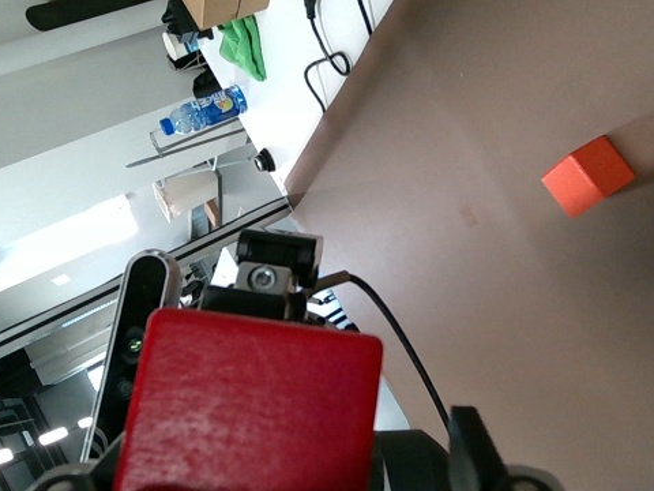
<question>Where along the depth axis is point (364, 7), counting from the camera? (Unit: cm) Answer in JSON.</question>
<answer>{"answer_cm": 69.4}</answer>
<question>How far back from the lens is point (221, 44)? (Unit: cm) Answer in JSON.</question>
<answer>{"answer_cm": 113.4}</answer>
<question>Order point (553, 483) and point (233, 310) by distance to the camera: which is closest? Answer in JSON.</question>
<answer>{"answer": "point (553, 483)"}</answer>
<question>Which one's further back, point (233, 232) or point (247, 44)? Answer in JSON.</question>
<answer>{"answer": "point (233, 232)"}</answer>
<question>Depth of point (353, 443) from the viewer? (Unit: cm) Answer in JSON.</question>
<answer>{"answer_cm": 11.7}</answer>
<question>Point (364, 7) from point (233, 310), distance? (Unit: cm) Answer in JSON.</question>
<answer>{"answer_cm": 62.7}</answer>
